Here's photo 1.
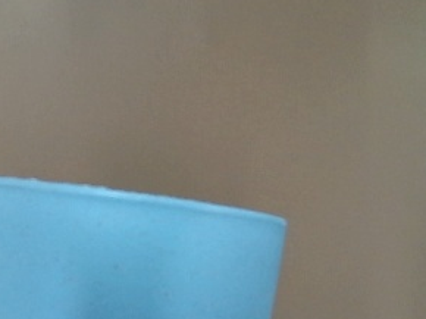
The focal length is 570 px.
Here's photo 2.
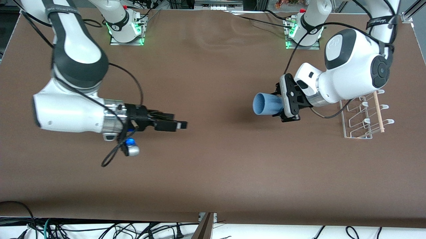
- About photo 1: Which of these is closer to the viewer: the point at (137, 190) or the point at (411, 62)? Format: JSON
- {"value": "point at (137, 190)"}
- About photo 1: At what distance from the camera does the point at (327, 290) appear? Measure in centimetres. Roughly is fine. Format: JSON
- {"value_cm": 54}
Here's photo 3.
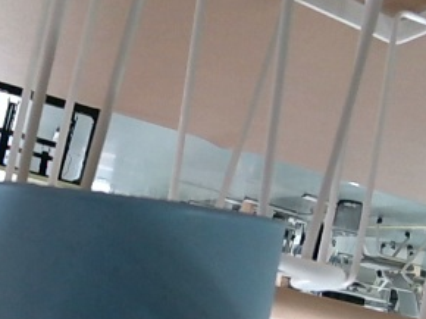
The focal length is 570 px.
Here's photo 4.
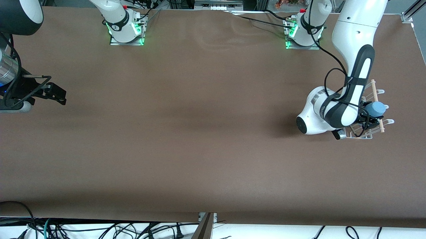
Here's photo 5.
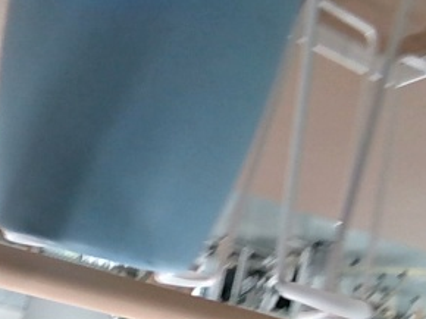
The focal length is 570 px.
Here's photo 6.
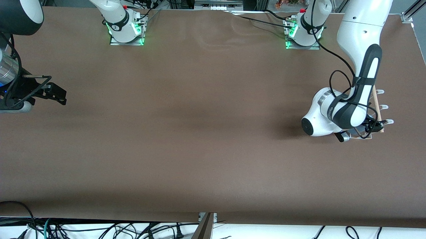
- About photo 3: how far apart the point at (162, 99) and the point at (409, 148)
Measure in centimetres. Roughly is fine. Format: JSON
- {"value_cm": 24}
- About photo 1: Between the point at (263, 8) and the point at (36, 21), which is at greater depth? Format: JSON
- {"value": "point at (263, 8)"}
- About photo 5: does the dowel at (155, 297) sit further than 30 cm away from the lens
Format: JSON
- {"value": false}
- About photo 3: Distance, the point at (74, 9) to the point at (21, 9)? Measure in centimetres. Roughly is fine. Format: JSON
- {"value_cm": 5}
